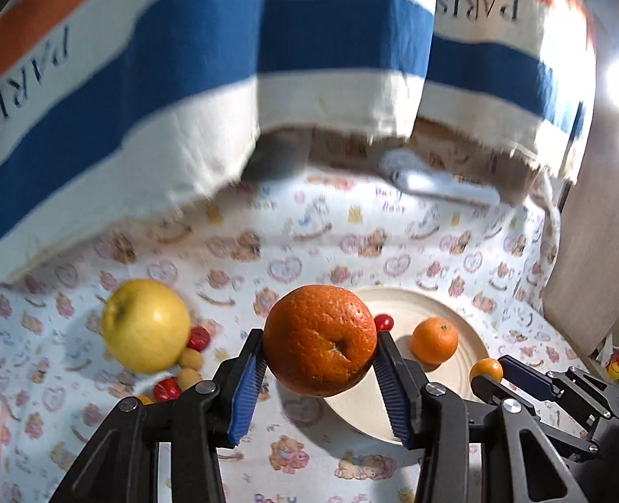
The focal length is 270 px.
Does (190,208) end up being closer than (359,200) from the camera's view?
Yes

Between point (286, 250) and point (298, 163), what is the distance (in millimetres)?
86

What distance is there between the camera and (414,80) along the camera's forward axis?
152 millimetres

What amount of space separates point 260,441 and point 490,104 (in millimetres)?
369

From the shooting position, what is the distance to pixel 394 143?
1.162ft

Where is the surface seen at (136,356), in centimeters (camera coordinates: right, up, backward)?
(-13.8, -8.1, -17.1)

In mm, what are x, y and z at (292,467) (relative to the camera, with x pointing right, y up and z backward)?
(-15, -162, -157)

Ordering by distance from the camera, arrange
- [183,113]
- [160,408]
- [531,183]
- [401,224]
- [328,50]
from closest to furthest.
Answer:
[160,408], [183,113], [328,50], [401,224], [531,183]

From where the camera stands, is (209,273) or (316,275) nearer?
(209,273)

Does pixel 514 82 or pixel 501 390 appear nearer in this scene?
pixel 501 390

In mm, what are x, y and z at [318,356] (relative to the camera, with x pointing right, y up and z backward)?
(3, -38, -93)

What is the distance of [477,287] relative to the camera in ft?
1.133

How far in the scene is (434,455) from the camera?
0.153 feet

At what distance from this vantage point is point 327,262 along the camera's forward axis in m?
0.287

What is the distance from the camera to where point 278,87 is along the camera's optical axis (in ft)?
0.549

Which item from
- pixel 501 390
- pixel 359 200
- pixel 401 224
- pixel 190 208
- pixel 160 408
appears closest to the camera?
pixel 160 408

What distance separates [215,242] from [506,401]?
0.247m

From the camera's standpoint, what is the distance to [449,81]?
0.234 metres

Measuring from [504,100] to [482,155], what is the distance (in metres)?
0.217

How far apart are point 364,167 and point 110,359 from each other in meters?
0.364

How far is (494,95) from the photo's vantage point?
0.186 m

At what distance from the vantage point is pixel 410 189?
0.257 metres

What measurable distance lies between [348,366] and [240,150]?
0.118m
